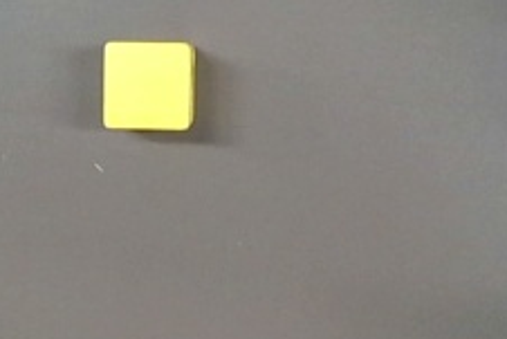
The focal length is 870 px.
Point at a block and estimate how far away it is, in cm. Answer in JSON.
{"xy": [149, 75], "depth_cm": 49.2}
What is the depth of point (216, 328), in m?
0.56
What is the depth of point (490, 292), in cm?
54.9
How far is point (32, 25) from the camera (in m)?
0.54
